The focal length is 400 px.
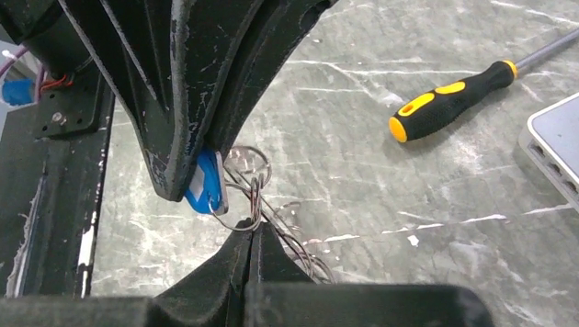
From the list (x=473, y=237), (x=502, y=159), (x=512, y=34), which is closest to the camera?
(x=473, y=237)

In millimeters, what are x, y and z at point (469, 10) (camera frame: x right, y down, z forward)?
(158, -134, 362)

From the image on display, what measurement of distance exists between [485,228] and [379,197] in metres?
0.07

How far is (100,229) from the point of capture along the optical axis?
335 millimetres

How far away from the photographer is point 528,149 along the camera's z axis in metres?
0.29

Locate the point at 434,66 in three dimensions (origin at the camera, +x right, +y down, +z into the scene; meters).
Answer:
(0.121, -0.081, 0.343)

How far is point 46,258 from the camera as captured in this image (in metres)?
0.33

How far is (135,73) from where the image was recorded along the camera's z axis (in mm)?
123

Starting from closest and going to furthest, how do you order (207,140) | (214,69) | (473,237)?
1. (214,69)
2. (207,140)
3. (473,237)

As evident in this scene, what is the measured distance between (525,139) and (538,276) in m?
0.10

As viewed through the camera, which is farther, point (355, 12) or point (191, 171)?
point (355, 12)

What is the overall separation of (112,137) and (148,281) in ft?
0.50

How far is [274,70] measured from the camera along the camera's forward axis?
0.356 ft

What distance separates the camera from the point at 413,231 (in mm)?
283

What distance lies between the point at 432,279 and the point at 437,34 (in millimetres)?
213

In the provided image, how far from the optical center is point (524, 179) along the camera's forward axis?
0.935ft

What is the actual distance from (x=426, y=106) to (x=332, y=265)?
133 millimetres

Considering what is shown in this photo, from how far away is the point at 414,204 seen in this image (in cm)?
29.2

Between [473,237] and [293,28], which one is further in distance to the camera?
[473,237]

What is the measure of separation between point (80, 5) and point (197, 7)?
5.8cm

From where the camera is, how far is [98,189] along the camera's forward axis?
35.4cm

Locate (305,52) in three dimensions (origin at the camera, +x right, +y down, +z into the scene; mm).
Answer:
(14, -103, 378)
